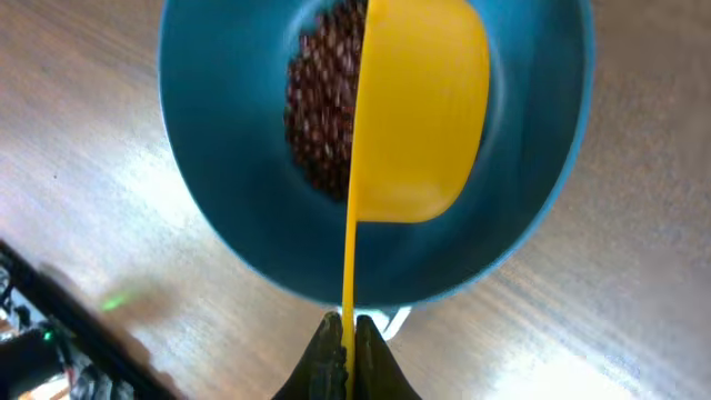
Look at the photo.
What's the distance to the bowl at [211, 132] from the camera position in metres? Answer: around 0.184 m
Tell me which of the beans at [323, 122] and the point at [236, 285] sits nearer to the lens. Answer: the beans at [323, 122]
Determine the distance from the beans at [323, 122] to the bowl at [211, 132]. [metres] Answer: around 0.058 m
